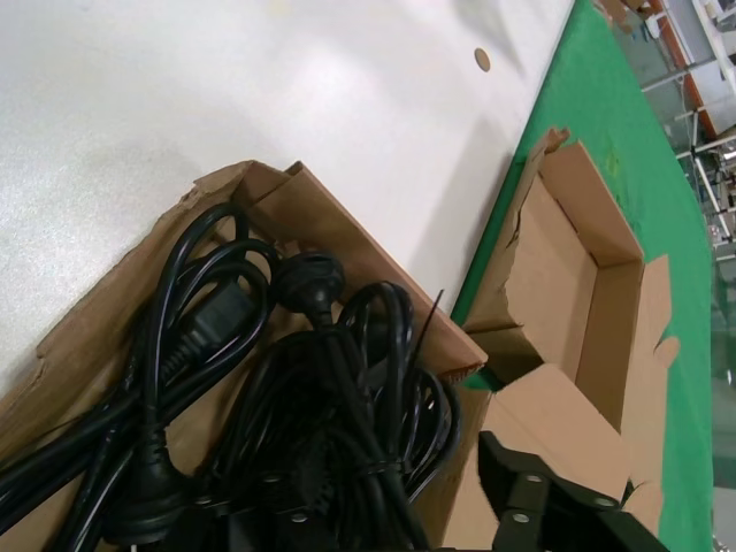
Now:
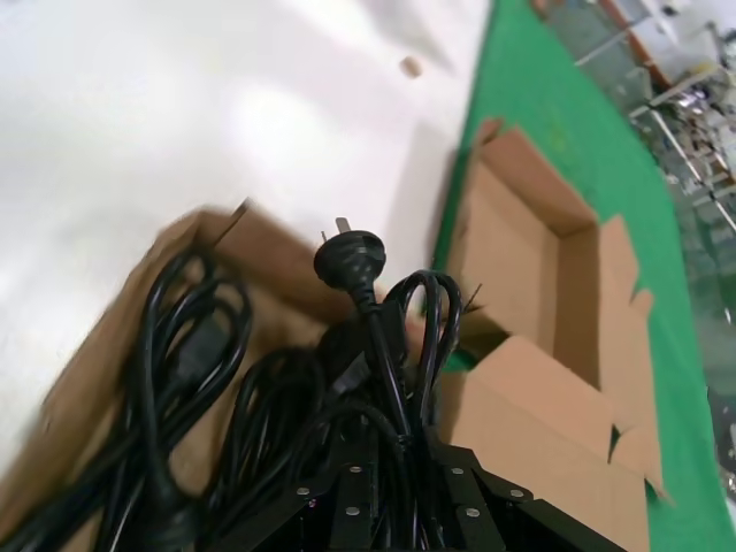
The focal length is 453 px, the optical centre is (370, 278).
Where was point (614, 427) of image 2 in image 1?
[630, 480]
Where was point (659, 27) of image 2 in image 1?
[722, 73]
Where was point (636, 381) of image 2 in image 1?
[649, 430]
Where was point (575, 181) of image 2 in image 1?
[622, 212]
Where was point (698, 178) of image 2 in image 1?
[727, 234]
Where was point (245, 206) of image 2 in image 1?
[298, 167]
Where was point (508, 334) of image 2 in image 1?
[543, 360]
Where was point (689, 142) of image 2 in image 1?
[725, 195]
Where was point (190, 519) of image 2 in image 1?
[177, 502]
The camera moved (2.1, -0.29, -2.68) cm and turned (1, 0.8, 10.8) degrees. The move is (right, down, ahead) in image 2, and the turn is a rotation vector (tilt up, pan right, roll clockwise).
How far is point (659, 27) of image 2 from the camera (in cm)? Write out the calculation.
In image 1: (722, 73)
Lens distortion: small
Without the rotation = (722, 73) rotated by (-1, -0.8, -10.8) degrees = (666, 24)
Parallax in x = 666 − 659 = 7 px, too small to triangulate
Depth ≈ 259.3 cm
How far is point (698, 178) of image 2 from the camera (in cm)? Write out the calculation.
In image 1: (727, 234)
Lens distortion: small
Without the rotation = (727, 234) rotated by (-1, -0.8, -10.8) degrees = (702, 178)
Parallax in x = 702 − 698 = 4 px, too small to triangulate
Depth ≈ 411.5 cm
